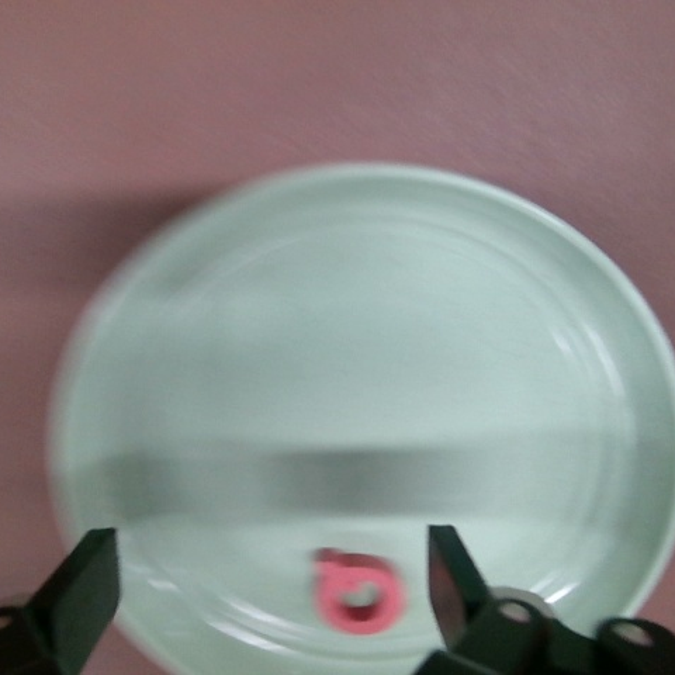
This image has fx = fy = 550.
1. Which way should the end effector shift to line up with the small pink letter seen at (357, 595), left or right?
I'm going with right.
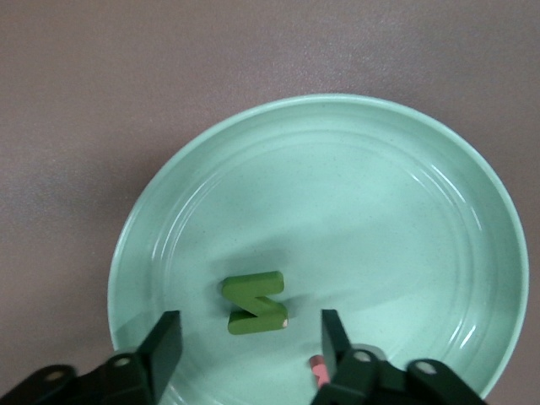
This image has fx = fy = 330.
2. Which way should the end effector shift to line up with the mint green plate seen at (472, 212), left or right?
I'm going with right.
